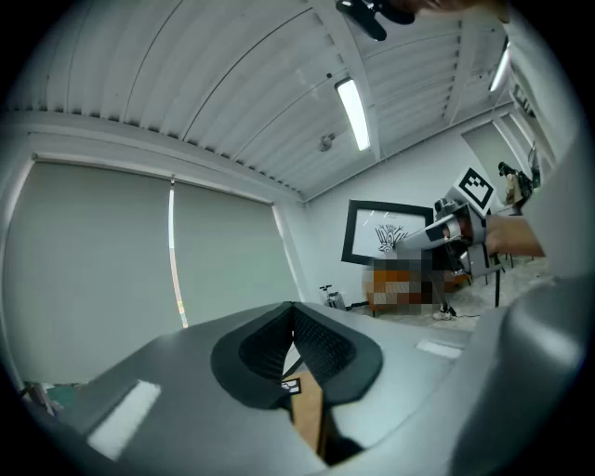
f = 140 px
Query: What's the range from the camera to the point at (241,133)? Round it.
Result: 5 ft
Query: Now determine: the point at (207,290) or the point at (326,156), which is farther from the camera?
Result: the point at (326,156)
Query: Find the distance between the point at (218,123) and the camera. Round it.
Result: 4 ft
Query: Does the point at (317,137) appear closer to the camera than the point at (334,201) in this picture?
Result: yes
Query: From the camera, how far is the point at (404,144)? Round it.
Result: 7 ft
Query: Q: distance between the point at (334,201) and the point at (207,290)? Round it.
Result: 9 ft
